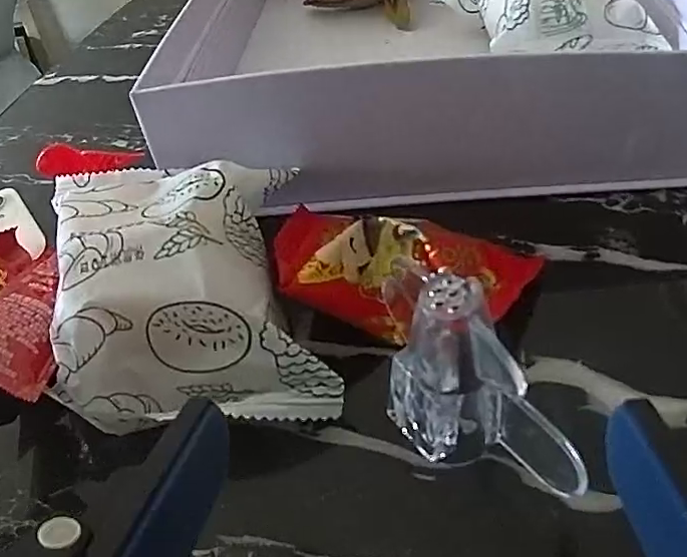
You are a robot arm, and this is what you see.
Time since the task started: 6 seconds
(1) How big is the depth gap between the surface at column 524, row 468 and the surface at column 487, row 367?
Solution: 27 millimetres
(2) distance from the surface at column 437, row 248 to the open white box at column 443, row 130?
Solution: 53 millimetres
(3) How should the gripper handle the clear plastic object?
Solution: Grip it gently around its upright middle part, since thin plastic could crack if squeezed hard.
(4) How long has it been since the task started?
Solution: 6 seconds
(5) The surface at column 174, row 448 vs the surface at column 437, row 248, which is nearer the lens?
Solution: the surface at column 174, row 448
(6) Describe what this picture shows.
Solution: A gripper's two jaws reach over a dark marbled surface holding wrapped packets and a clear plastic object, with an open box behind them.
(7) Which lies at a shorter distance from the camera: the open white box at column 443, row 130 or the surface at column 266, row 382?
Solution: the surface at column 266, row 382
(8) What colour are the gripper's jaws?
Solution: They are blue and black.
